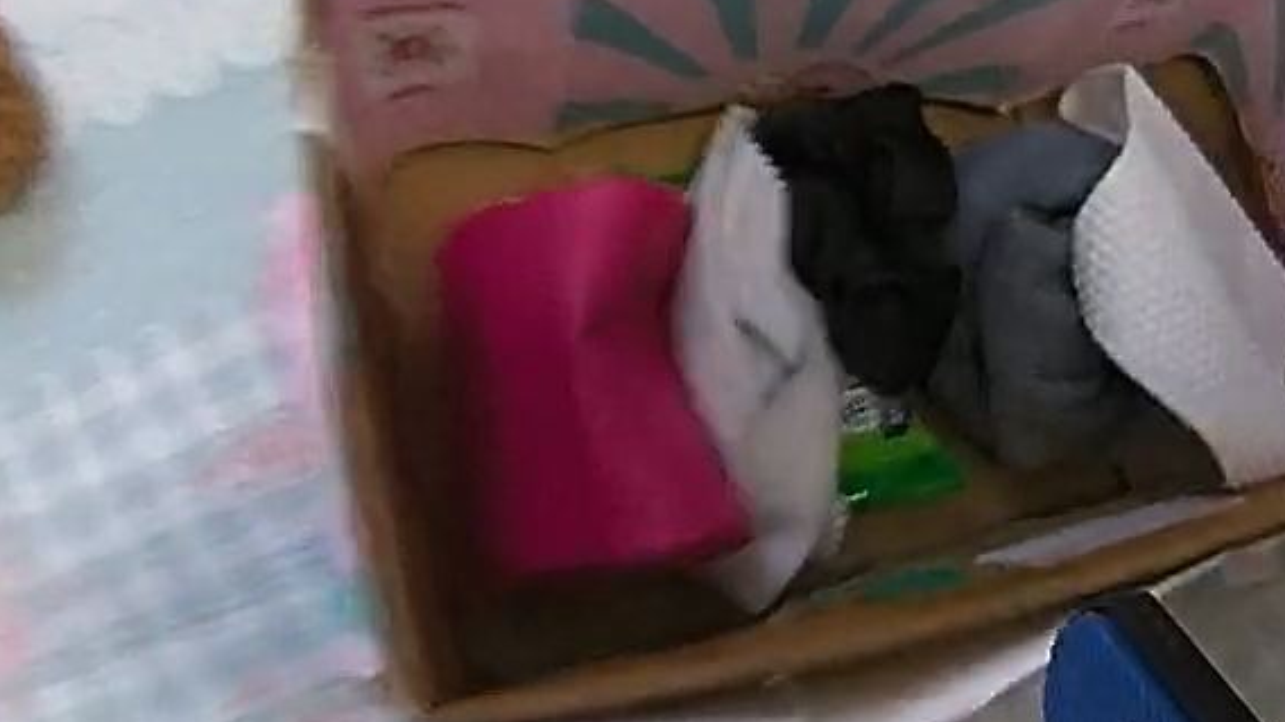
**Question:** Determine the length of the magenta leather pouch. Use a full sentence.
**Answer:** The estimate for the length of the magenta leather pouch is 8.8 centimetres.

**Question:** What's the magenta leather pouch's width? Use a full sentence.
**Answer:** A gripper closing on the magenta leather pouch needs an opening of about 5.4 centimetres.

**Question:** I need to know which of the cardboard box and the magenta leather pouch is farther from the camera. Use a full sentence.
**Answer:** Between the cardboard box and the magenta leather pouch, the object deeper in the scene is the cardboard box.

